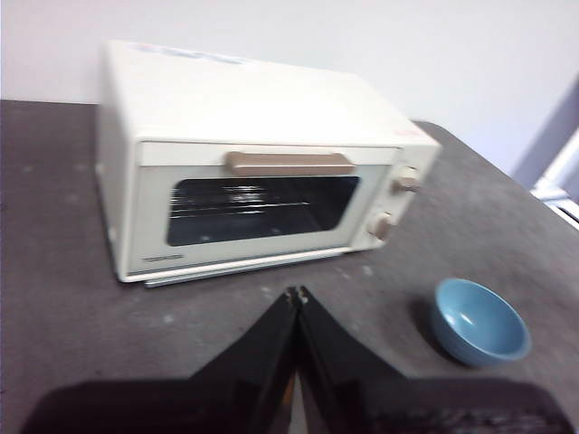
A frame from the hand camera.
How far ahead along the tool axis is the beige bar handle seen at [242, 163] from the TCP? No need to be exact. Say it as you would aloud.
twenty-five centimetres

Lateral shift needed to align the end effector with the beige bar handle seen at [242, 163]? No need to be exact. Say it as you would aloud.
left five centimetres

